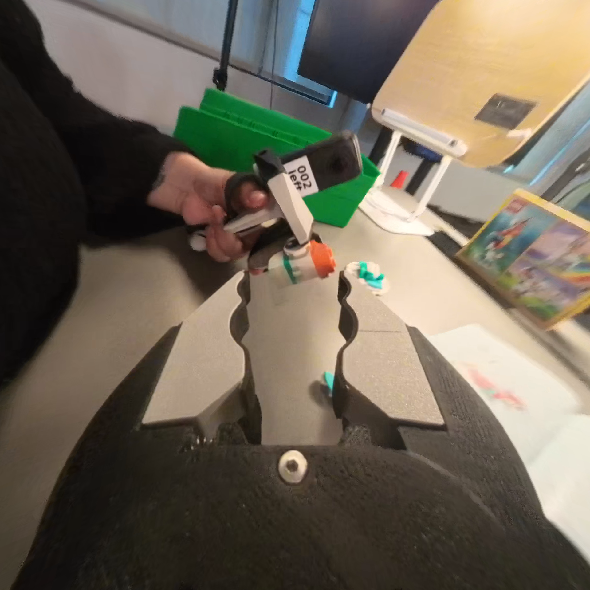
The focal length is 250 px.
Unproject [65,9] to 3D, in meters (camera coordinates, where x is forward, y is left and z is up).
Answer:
(1.709, 1.586, 1.972)

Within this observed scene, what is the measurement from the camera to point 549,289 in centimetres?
38.2

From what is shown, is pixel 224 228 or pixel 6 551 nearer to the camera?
pixel 6 551

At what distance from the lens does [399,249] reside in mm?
450

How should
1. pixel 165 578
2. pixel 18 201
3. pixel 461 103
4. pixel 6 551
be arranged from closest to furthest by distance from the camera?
pixel 165 578, pixel 6 551, pixel 18 201, pixel 461 103

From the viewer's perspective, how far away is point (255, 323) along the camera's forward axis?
225 millimetres

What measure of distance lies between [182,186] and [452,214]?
4.66 meters

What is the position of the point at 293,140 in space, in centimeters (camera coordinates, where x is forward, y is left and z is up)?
(49.9, 0.2, 31.2)

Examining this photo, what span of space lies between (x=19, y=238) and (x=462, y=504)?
0.692 feet

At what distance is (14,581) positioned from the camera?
0.10 meters

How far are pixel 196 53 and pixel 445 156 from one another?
2566mm

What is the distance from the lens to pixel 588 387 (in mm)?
311

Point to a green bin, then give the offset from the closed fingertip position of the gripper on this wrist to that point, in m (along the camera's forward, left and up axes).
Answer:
(255, 140), offset (0.168, 0.051, 0.186)

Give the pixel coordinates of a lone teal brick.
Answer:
(329,381)

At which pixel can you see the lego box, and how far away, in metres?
(527, 258), 0.405 metres

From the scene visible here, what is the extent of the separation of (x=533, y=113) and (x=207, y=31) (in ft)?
8.75

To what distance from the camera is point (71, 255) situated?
182 mm

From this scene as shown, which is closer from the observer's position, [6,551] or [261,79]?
[6,551]

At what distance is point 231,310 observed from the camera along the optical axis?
0.10 metres

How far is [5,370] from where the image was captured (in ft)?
0.44

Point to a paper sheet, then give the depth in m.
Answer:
[498, 379], 0.252 m
